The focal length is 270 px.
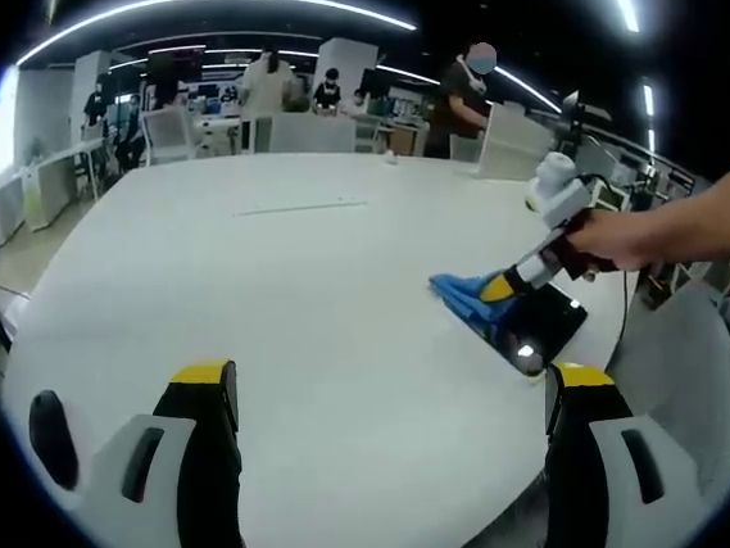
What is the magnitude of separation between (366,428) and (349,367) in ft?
0.231

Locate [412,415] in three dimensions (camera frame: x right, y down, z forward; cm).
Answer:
(4.1, 13.0, 22.2)

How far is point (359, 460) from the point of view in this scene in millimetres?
181

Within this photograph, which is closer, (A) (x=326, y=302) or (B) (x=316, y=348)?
(B) (x=316, y=348)

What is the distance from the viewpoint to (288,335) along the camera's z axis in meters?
0.293

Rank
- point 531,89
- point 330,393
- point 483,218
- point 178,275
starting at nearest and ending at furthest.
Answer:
point 330,393, point 178,275, point 483,218, point 531,89

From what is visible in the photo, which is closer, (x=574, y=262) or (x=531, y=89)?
(x=574, y=262)

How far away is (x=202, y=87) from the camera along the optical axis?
3101 mm

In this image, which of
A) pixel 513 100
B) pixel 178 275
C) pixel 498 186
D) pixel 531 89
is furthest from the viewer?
pixel 513 100

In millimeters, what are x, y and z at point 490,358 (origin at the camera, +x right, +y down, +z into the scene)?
(146, 102, 286)

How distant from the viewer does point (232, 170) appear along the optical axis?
3.142ft

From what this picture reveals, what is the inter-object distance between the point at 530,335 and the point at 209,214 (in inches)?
26.70

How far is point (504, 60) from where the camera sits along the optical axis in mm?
3091

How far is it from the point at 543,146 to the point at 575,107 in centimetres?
151.7

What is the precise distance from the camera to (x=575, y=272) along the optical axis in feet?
0.830

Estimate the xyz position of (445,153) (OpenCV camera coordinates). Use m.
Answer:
(0.522, -0.790, 1.603)

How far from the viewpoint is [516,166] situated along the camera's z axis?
1270mm

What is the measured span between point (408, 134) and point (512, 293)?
347.7 cm

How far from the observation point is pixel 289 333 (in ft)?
0.969

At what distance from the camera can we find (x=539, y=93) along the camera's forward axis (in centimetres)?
327.5

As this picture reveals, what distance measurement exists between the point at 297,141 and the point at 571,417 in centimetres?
150.7

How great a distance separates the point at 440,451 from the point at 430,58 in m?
5.308
